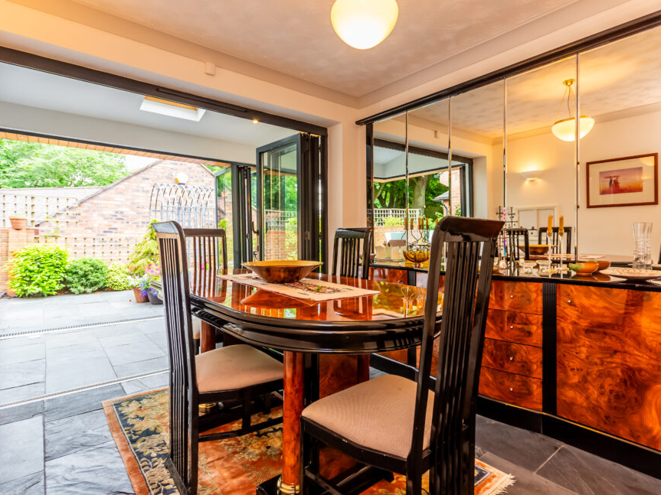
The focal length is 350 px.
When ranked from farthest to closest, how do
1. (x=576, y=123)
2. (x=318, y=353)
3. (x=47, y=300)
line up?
(x=47, y=300)
(x=576, y=123)
(x=318, y=353)

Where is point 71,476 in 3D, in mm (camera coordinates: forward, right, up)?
(1523, -1118, -990)

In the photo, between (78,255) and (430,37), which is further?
(78,255)

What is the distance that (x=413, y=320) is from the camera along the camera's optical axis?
42.8 inches

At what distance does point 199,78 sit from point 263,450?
2650 millimetres

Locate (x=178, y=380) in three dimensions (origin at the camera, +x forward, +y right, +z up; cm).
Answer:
(143, -62, -54)

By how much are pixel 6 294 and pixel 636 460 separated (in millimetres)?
8114

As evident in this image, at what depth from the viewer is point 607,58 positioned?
2044 mm

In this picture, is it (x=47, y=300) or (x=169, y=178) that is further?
(x=169, y=178)

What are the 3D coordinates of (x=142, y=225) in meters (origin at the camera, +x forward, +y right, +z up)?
(7.75, -4.15, 0.49)

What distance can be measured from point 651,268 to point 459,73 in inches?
76.6

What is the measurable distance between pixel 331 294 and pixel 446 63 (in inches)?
96.8

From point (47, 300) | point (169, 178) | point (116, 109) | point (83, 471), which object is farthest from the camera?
point (169, 178)

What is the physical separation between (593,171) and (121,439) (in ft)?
9.91

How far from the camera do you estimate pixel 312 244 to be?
3.83m

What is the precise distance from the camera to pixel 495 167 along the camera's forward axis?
8.56ft

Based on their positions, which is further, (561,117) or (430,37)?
(430,37)

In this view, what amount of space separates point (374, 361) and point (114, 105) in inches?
149

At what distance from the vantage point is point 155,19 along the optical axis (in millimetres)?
2452

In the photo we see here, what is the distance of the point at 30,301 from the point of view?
18.7ft

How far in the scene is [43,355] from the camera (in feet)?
10.3

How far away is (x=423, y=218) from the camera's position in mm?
3177

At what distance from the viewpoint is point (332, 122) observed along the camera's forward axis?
3701mm
